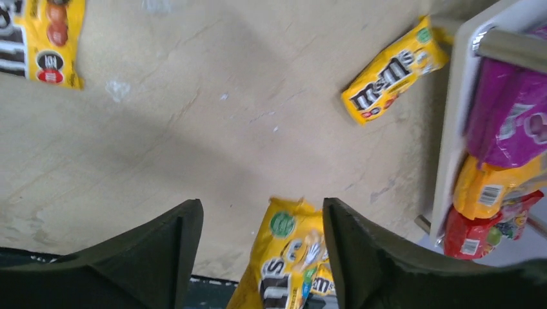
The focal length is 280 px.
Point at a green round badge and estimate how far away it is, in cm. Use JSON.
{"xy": [282, 223], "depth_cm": 15.8}
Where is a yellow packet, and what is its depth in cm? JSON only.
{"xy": [413, 57], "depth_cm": 28.8}
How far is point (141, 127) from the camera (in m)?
0.23
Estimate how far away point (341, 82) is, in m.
0.30
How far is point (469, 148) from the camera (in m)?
0.34
